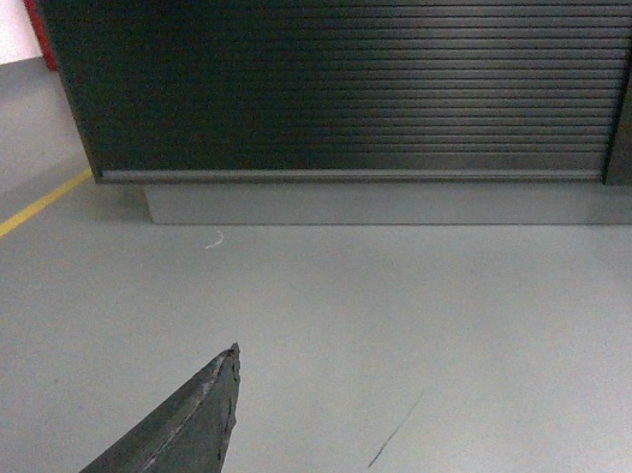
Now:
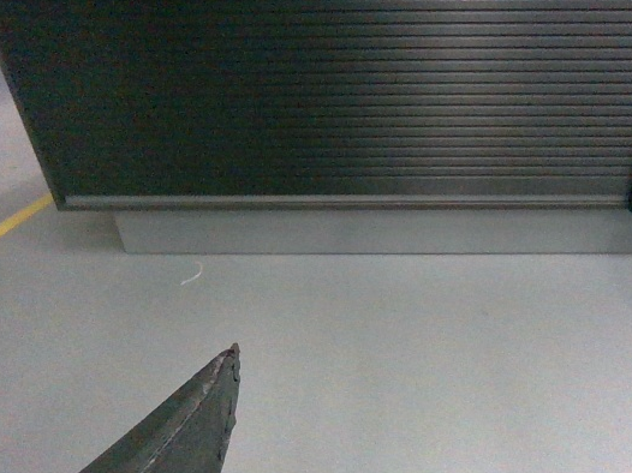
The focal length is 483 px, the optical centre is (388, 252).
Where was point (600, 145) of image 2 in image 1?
[575, 125]
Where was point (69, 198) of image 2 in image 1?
[105, 173]
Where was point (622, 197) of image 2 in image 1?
[596, 171]
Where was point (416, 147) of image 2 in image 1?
[412, 126]
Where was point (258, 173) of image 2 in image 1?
[272, 150]
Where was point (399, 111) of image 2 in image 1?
[397, 94]
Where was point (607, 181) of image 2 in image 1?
[583, 157]
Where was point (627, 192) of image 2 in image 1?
[600, 167]
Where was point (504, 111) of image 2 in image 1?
[490, 94]
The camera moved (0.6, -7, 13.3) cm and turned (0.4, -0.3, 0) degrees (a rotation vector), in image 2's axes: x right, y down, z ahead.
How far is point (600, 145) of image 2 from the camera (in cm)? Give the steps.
Match in image 1: (575, 125)
Lens distortion: small
With the camera's turn undone = (575, 125) rotated by (-0.4, 0.3, 0) degrees = (578, 128)
Shift in x = 578 − 600 = -22 px
Pixels from centre = 578 − 388 = 190 px
Depth = (focal length × move right − pixels from centre × move ahead) / shift = (483 × 0.6 − 190 × 13.3) / (-22) = (289.8 − 2527) / (-22) = -2237.2 / (-22) = 101.7 cm
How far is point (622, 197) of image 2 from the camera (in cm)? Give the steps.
Match in image 1: (596, 171)
Lens distortion: small
With the camera's turn undone = (596, 171) rotated by (-0.4, 0.3, 0) degrees = (599, 174)
Shift in x = 599 − 622 = -23 px
Pixels from centre = 599 − 388 = 211 px
Depth = (focal length × move right − pixels from centre × move ahead) / shift = (483 × 0.6 − 211 × 13.3) / (-23) = (289.8 − 2806.3) / (-23) = -2516.5 / (-23) = 109.4 cm
